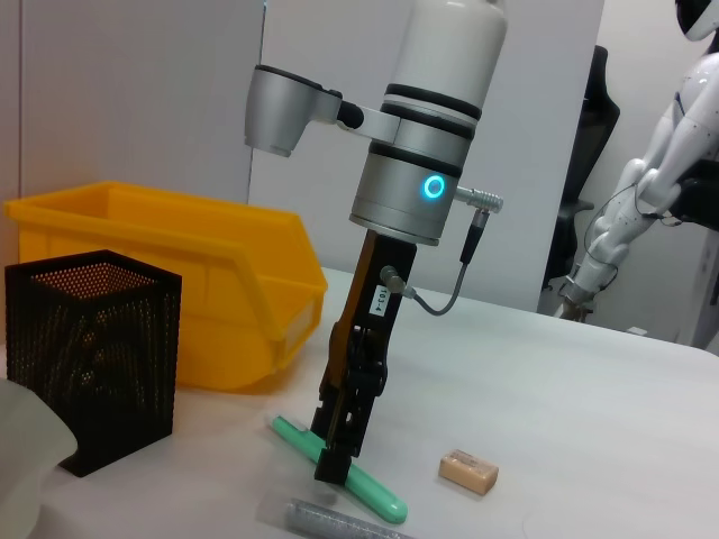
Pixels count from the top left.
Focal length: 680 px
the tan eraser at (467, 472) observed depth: 43.4 cm
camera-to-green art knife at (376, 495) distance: 40.2 cm
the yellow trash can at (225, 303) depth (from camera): 48.9 cm
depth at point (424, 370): 61.4 cm
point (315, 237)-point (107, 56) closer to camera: point (107, 56)
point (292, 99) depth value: 34.8 cm
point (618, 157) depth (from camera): 253.5 cm
